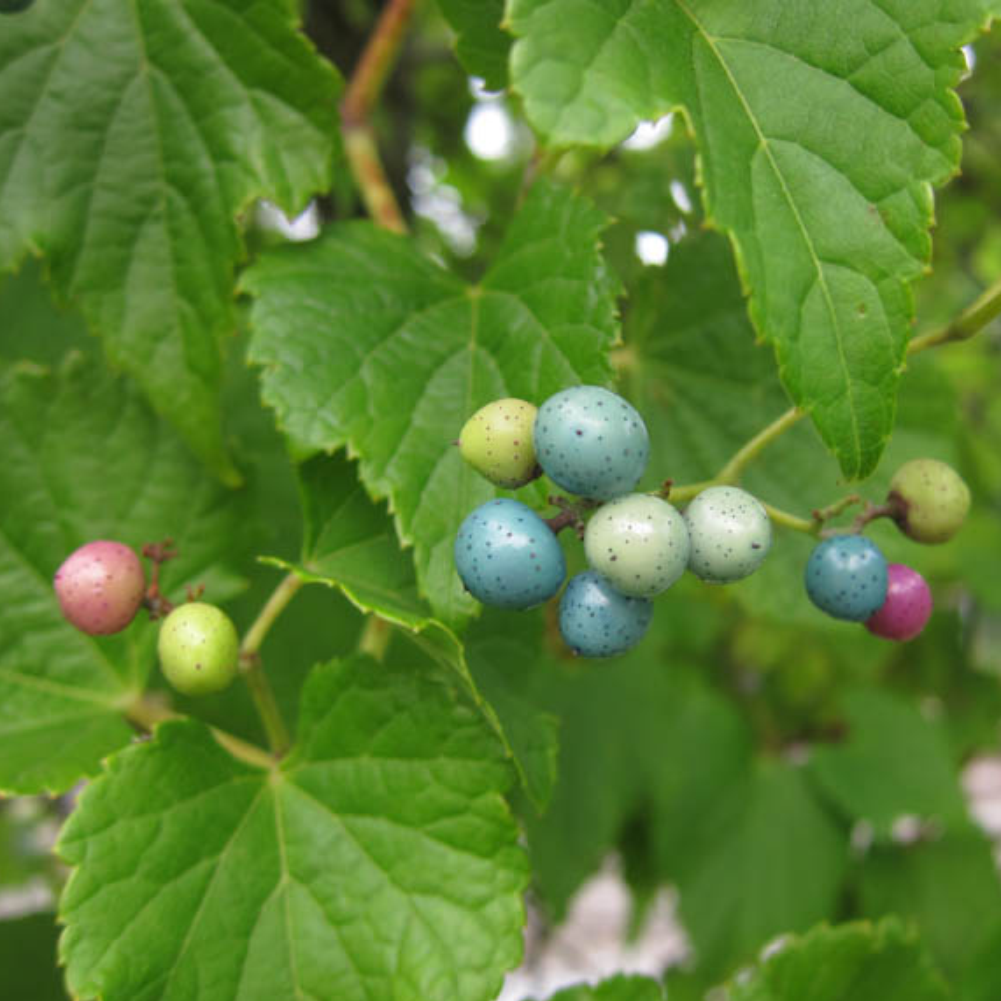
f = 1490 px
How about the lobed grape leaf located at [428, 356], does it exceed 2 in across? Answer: No
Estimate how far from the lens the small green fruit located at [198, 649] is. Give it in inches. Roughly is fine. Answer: Approx. 4 in
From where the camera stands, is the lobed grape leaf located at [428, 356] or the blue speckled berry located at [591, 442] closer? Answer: The blue speckled berry
